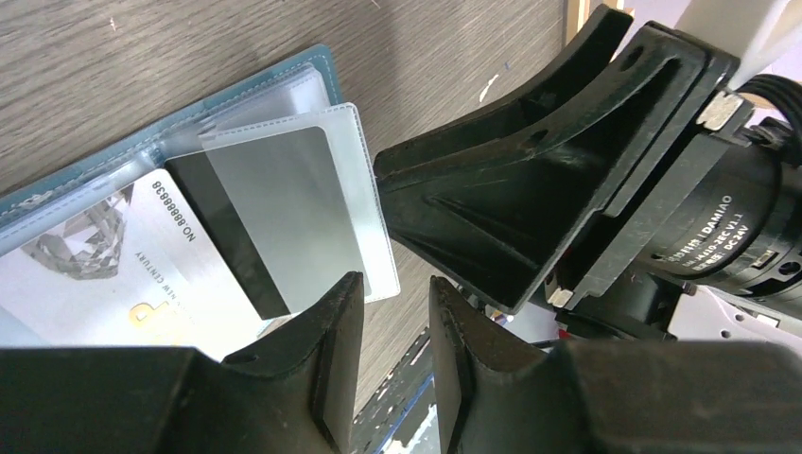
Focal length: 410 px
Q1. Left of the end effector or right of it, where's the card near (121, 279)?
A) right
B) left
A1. B)

